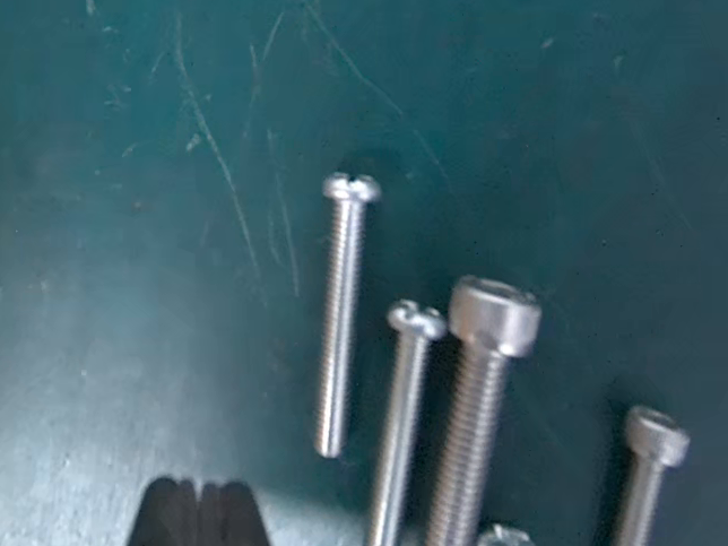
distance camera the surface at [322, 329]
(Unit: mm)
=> about 138 mm
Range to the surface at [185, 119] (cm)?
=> about 13.4 cm
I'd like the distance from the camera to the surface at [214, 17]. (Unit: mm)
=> about 132 mm
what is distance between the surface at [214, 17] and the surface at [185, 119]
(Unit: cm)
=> about 1.8 cm
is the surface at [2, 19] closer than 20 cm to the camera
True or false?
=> true
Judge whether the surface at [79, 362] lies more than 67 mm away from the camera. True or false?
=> true
